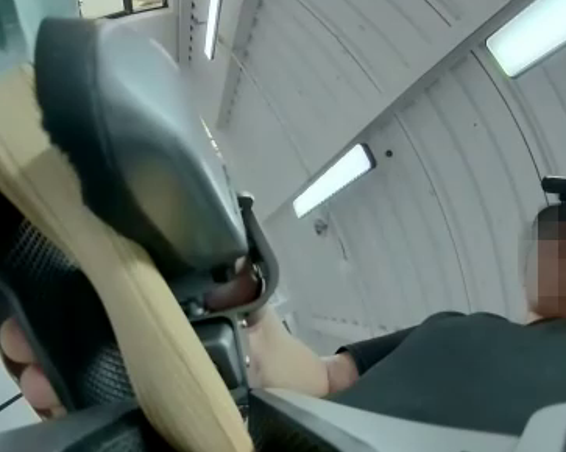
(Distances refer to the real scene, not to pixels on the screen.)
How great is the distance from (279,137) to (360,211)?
1.318 metres

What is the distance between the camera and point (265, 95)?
283.2 centimetres

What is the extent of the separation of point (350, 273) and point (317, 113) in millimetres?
1683

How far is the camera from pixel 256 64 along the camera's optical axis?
273.1 cm

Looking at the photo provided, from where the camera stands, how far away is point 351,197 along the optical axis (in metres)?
2.357

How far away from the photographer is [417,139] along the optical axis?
1.673 metres

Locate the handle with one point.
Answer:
[141, 335]

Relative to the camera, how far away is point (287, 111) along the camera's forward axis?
8.637 ft

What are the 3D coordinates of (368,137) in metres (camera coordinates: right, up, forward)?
(0.714, 0.726, 1.992)

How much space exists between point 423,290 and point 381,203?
81.6 cm

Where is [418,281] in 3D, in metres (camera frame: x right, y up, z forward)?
(1.184, -0.423, 1.976)

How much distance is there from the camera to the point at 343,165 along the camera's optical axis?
6.206ft

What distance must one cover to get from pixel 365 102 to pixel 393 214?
35.91 inches

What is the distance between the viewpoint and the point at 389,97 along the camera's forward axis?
155.9 centimetres

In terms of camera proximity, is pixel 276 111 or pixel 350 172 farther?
pixel 276 111

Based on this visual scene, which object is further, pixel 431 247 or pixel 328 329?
pixel 328 329

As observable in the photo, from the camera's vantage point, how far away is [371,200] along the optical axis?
85.64 inches

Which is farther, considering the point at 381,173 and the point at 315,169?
the point at 315,169
